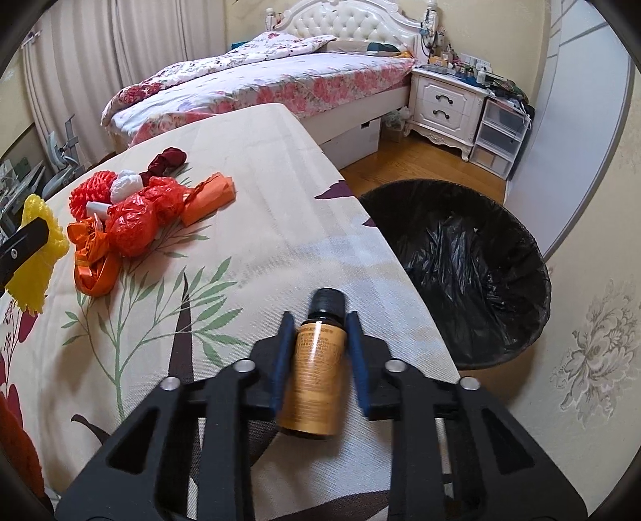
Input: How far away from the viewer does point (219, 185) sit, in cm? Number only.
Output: 18.8
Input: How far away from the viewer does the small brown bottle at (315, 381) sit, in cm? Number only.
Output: 9.0
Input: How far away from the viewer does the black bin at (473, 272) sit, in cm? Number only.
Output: 31.4
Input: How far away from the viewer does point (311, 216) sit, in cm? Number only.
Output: 17.8
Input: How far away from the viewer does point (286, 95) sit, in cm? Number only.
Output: 72.7
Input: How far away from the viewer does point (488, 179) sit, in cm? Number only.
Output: 131.5
